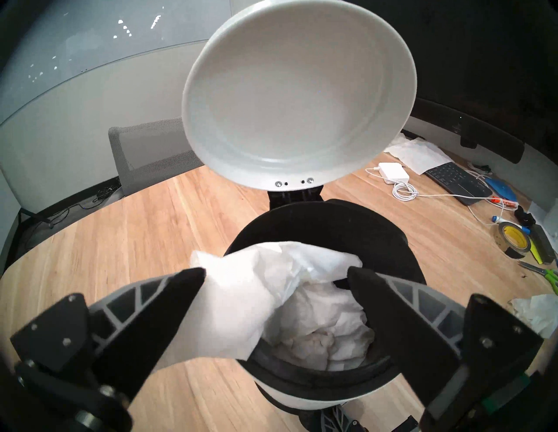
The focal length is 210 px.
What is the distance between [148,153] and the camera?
0.844 metres

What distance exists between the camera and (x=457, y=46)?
484mm

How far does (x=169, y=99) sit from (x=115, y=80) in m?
0.554

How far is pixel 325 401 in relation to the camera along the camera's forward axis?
0.105 m

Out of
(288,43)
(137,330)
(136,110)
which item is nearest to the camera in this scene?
(137,330)

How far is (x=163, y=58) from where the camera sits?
1767mm

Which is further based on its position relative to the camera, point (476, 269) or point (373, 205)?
point (373, 205)

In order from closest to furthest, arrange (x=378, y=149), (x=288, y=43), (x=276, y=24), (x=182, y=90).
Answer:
(x=276, y=24) → (x=288, y=43) → (x=378, y=149) → (x=182, y=90)

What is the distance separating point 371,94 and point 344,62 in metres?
0.042

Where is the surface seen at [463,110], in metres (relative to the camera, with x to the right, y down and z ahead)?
(0.606, -0.339, 0.568)

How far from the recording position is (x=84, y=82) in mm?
1493

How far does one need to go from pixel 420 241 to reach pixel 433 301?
48.9cm

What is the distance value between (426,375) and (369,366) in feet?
0.198

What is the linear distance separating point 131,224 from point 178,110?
2021 mm

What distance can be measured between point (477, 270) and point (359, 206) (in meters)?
0.430

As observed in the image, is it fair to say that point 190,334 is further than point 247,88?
No

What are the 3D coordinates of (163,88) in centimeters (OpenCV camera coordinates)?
(-114.2, -127.0, 192.7)

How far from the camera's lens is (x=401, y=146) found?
79.4 cm

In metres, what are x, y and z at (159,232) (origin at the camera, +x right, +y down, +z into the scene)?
(-0.316, 0.048, 0.546)

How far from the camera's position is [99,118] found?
1752mm

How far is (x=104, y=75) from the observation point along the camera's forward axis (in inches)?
61.64

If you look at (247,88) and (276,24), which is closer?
(276,24)

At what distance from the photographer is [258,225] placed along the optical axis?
19.6cm
